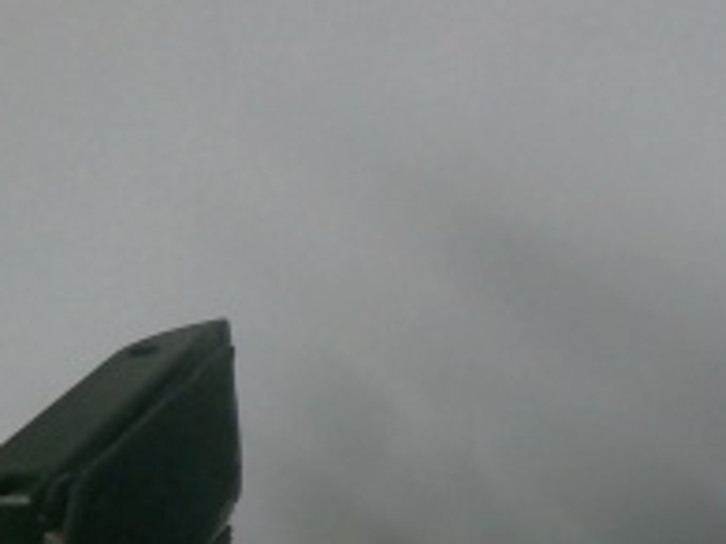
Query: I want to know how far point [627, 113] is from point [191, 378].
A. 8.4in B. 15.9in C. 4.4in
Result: C.
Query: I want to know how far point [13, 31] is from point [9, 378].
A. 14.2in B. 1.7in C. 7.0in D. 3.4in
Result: D.
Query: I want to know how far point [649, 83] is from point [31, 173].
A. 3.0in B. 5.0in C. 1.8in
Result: B.
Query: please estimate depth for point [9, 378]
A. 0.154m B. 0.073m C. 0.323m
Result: A.
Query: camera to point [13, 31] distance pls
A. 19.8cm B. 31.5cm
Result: A.
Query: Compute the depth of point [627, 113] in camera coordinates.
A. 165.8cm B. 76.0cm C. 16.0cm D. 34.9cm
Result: C.
